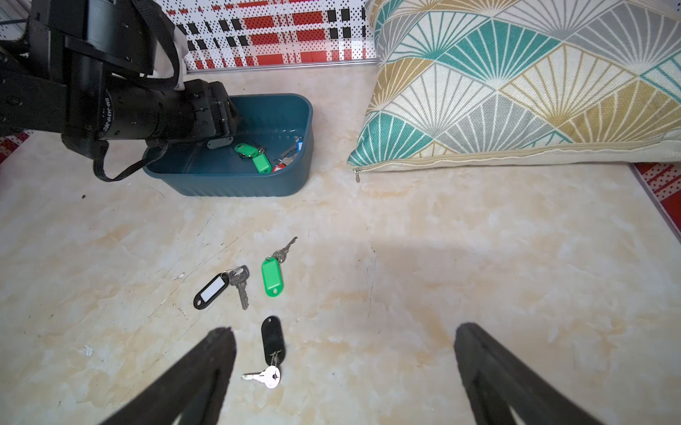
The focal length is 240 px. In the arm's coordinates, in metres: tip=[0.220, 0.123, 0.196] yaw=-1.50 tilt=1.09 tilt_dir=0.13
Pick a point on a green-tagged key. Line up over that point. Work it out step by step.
Green-tagged key: at (273, 281)
Where the gripper would land: (364, 373)
Offset right in the image ≈ -0.112 m
Offset up in the image ≈ 0.092 m
Image right, in the arm's axes = (cos(yaw), sin(yaw)) = (cos(-1.50), sin(-1.50)) = (0.071, -0.997)
Image up, in the arm's axes = (-sin(yaw), cos(yaw)) = (0.997, 0.071)
Move = offset right × image right + offset up × image up = -0.112 × (0.071, -0.997) + 0.092 × (0.997, 0.071) = (0.084, 0.118) m
Target = tip + move = (0.220, 0.123) + (0.084, 0.118) = (0.304, 0.241) m
Distance to move = √(0.084² + 0.118²) = 0.145 m
Already lined up (within 0.02 m)? 0.145 ≥ 0.02, so no
